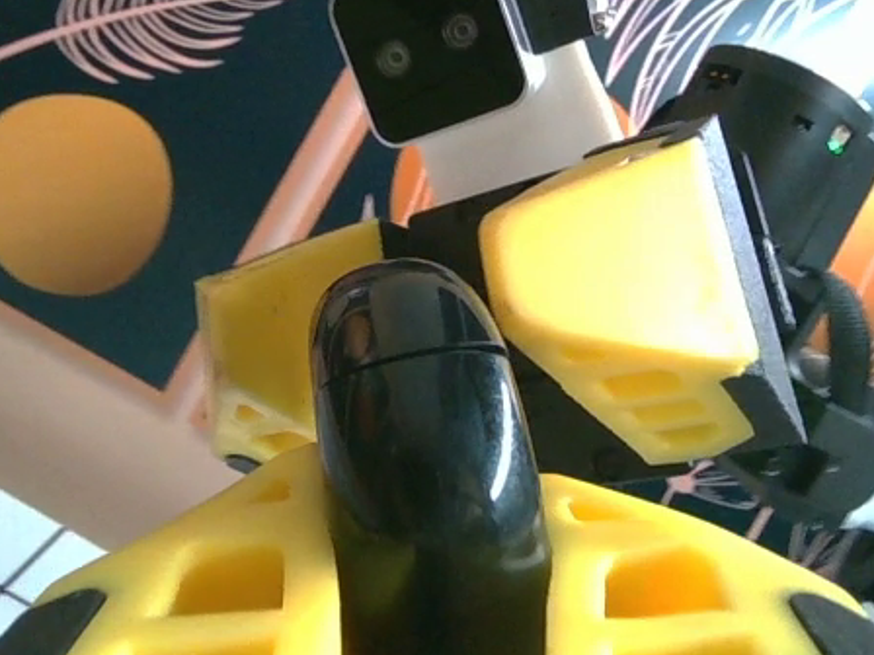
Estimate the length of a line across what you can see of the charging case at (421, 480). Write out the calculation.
Real span ≈ 2.0 cm
Opposite edges: (326, 492), (535, 467)
Span in the image = √((535 − 326)² + (492 − 467)²) = 210 px
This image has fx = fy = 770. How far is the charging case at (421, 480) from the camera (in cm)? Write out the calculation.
Distance from the camera = focal length × real span / span in the image = 770 × 2.0 / 210 = 7.3 cm
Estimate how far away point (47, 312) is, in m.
0.68
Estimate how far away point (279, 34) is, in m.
0.66
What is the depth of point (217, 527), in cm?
7.4
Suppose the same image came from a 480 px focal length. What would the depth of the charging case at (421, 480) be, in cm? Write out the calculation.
Distance from the camera = focal length × real span / span in the image = 480 × 2.0 / 210 = 4.6 cm
